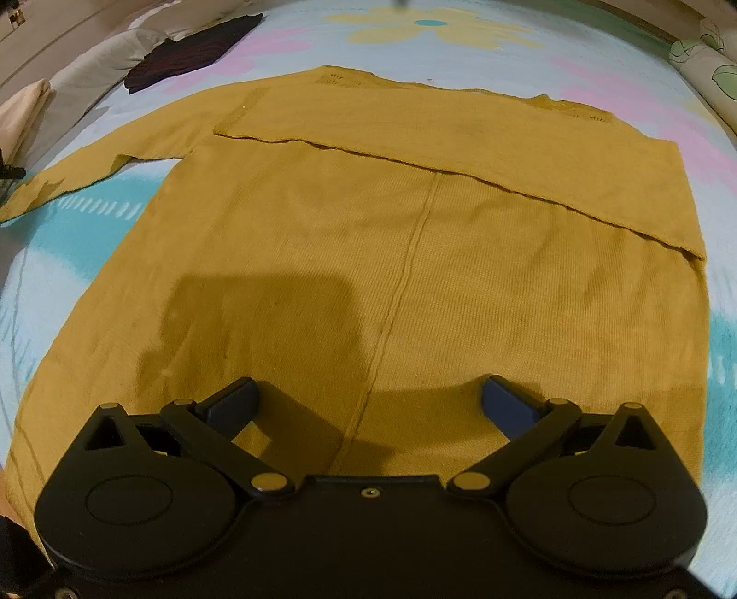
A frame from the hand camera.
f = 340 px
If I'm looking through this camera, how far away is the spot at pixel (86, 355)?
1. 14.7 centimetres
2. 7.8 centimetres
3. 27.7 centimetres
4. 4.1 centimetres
1.
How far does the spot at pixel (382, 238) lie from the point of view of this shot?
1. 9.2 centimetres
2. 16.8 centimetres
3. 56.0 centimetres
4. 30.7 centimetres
2.
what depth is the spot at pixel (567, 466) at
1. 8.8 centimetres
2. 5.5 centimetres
2.
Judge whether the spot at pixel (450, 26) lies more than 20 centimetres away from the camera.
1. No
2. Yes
2.
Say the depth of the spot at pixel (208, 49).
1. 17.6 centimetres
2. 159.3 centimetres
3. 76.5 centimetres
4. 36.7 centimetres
4.
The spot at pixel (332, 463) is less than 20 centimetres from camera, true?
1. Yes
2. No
1.
